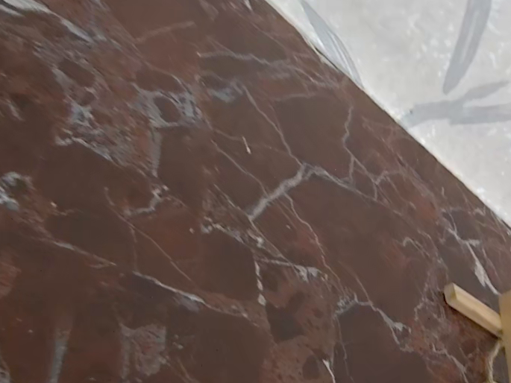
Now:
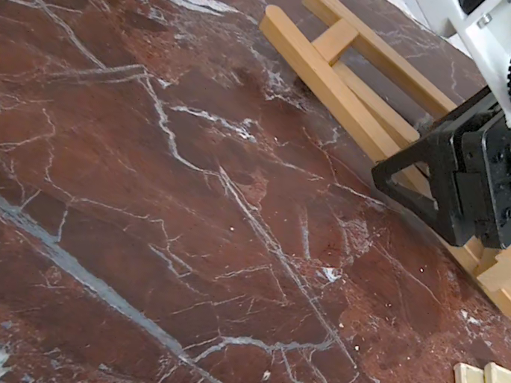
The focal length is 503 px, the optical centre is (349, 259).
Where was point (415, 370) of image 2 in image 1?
out of view
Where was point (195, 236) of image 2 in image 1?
out of view
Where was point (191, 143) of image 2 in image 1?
out of view
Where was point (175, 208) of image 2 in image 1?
out of view
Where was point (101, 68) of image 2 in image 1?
out of view
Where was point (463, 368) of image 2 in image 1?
out of view
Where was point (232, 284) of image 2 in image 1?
out of view
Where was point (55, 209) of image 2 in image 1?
out of view
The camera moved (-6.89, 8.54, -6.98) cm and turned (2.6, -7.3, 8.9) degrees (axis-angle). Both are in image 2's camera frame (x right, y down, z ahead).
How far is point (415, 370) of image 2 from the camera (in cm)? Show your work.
Same point in image 1: out of view, so can't triangulate
Estimated depth: about 31.2 cm
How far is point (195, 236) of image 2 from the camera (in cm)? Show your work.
Same point in image 1: out of view, so can't triangulate
Estimated depth: about 27.7 cm
